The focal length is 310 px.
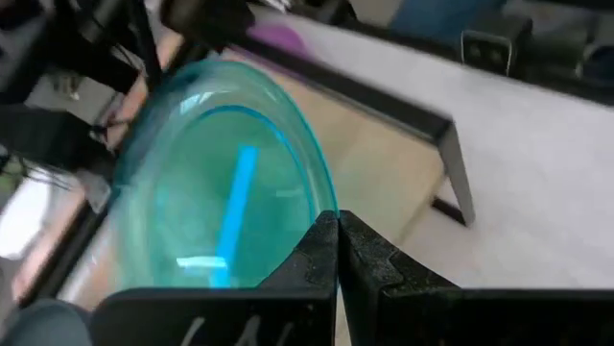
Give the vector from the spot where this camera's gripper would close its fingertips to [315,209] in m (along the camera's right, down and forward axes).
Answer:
(-0.008, -0.005, 0.022)

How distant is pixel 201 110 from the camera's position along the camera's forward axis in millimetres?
158

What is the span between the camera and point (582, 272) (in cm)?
21.2

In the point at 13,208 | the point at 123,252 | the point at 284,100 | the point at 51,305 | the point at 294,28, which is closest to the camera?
the point at 284,100

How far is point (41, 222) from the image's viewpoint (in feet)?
3.950

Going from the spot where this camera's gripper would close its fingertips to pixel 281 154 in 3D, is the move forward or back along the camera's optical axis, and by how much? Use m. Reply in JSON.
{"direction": "forward", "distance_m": 0.030}

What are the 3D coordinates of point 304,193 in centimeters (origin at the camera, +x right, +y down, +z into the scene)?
(-0.2, 0.7, 13.4)

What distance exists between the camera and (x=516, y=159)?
0.252 metres

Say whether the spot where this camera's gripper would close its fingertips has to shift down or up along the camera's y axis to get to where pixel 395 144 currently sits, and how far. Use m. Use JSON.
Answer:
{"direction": "up", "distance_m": 0.035}

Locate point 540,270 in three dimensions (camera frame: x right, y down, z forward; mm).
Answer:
(168, 68, 224)

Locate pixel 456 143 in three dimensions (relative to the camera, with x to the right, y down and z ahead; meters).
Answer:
(0.057, -0.013, 0.121)

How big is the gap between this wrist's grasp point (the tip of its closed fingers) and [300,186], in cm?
3.2

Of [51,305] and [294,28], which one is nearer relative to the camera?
[51,305]

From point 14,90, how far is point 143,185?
724 millimetres

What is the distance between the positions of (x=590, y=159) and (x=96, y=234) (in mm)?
673

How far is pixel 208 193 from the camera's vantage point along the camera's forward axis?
0.516 feet

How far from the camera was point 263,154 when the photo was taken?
143mm

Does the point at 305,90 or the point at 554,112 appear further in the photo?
the point at 554,112

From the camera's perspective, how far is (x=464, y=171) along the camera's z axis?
15.1 centimetres

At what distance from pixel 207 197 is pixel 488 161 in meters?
0.231

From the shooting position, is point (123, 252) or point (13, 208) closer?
point (123, 252)

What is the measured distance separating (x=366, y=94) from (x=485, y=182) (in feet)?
0.607

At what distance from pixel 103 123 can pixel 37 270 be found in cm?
31.5

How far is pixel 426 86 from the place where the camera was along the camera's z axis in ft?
1.021

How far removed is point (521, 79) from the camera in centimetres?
26.8

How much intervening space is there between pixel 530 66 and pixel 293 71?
0.749ft

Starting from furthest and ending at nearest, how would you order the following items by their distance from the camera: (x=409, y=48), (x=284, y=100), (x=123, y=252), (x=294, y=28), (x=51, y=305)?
(x=294, y=28) > (x=409, y=48) > (x=51, y=305) > (x=123, y=252) > (x=284, y=100)
